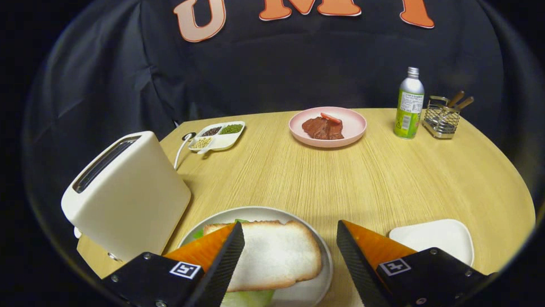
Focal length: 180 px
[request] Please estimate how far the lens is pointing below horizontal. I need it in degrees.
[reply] 34
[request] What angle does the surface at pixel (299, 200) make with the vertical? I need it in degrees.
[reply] 90
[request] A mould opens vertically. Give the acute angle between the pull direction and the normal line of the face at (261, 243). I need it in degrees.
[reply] 3
